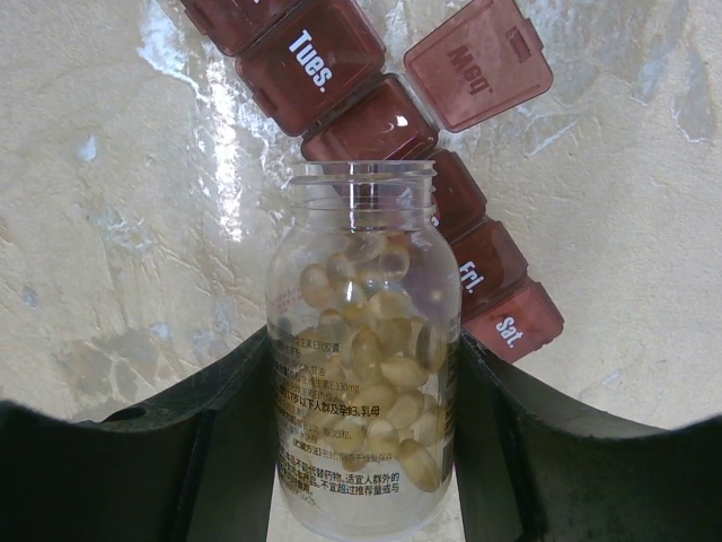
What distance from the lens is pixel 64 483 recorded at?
1.67 inches

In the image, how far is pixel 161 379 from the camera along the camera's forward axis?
0.648ft

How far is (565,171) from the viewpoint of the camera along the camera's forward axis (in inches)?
6.55

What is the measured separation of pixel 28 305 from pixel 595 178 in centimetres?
23.3

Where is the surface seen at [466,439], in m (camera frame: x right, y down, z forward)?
(0.024, 0.040, 0.111)

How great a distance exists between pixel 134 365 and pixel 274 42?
147mm

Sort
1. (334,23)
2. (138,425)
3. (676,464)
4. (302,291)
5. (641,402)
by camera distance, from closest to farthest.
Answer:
(676,464) < (138,425) < (302,291) < (334,23) < (641,402)

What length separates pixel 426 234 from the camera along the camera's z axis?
0.350 ft

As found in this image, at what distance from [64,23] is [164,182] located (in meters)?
0.057

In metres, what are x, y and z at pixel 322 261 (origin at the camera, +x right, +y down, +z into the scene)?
(-0.011, -0.004, 0.098)

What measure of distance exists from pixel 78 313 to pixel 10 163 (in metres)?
0.062

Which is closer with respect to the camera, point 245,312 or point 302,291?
point 302,291

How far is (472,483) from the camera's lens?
106 mm

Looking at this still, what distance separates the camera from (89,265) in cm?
17.6

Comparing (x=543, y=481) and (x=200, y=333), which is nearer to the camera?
(x=543, y=481)

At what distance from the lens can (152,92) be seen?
6.01 inches

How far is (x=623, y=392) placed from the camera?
207 mm

